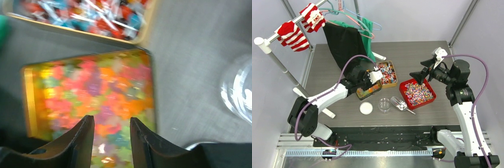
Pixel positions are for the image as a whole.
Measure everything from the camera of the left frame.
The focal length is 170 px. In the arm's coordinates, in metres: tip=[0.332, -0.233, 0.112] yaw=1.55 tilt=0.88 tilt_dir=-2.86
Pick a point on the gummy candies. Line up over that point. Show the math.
Gummy candies: pixel (102, 90)
Going straight down, the gripper lands at: (131, 110)
Offset right in the image ≈ -0.042 m
Offset up in the image ≈ 0.026 m
Image right, in the arm's axes = (cos(yaw), sin(yaw)) = (cos(1.55), sin(1.55)) = (0.021, 1.000)
Image up, in the arm's axes = (-sin(yaw), cos(yaw)) = (-1.000, 0.021)
Move = offset right · image right + offset up · image up = -0.042 · (0.021, 1.000) + 0.026 · (-1.000, 0.021) = (-0.027, -0.041) m
Goal = tip + move = (0.332, -0.233) + (-0.027, -0.041) = (0.305, -0.274) m
Length of the move = √((-0.027)² + (-0.041)²) = 0.049 m
Already lined up (within 0.02 m)? 0.049 ≥ 0.02, so no
